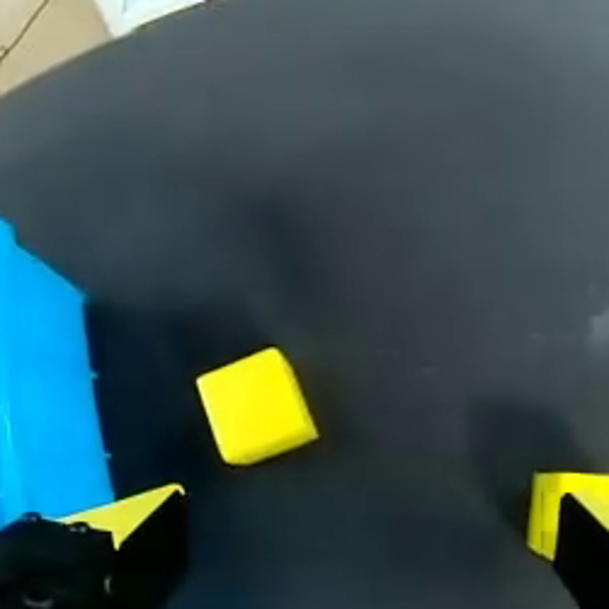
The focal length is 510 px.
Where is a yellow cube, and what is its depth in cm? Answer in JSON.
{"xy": [258, 413], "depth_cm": 16.2}
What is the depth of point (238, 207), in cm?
21.9
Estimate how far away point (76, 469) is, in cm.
15.3
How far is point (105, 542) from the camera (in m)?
0.072
